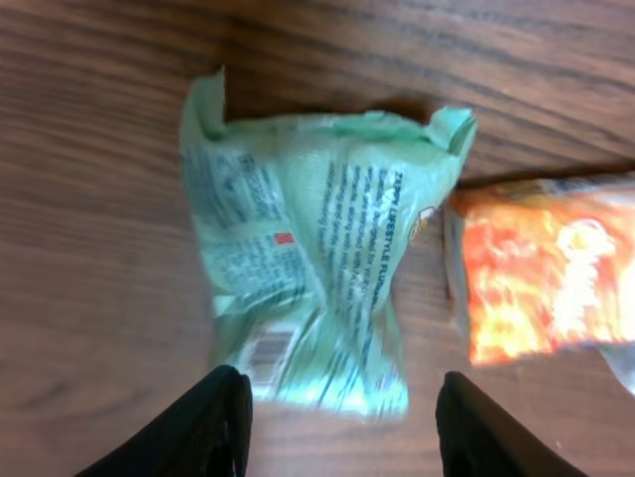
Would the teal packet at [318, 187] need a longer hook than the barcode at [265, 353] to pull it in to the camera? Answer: no
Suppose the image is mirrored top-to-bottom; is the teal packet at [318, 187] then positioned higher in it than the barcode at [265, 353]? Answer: no
